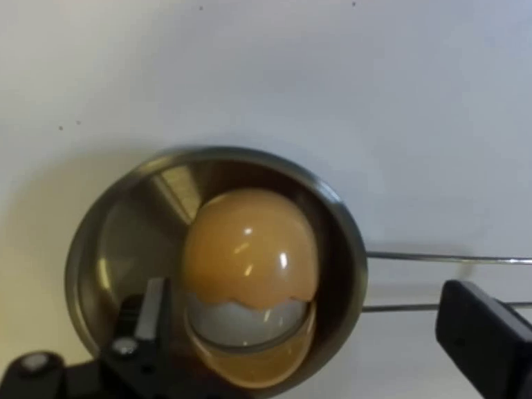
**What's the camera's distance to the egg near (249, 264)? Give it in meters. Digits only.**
0.15

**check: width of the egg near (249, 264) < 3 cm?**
No

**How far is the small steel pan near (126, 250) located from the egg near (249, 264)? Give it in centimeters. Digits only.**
5

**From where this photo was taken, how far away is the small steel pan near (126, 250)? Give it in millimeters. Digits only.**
178

